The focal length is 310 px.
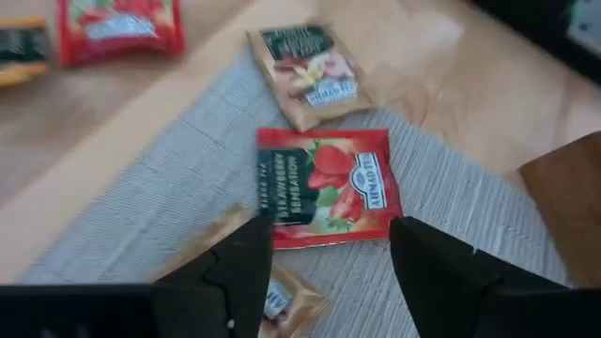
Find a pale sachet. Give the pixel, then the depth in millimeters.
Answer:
[307, 60], 191 millimeters

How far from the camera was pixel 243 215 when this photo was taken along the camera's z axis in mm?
143

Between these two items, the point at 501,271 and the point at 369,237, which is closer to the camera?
the point at 501,271

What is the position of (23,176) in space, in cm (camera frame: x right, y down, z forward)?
(-12.3, 0.3, 13.2)

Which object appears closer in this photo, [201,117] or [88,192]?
[88,192]

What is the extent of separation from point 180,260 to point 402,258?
3.61 inches

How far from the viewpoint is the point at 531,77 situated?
0.25m

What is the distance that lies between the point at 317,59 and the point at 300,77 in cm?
2.0

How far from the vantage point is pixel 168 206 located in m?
0.14

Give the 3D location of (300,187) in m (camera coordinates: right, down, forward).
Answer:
(-0.001, 0.009, 0.155)

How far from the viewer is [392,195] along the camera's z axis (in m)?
0.16

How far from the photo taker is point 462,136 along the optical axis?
0.667 ft

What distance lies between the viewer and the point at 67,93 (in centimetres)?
15.2

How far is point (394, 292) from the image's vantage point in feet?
0.49

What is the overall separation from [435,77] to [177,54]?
17.6cm

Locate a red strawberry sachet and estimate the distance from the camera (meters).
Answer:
(327, 186), 0.157 meters

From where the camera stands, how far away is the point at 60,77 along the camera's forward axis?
155 millimetres

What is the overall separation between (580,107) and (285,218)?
0.27 m
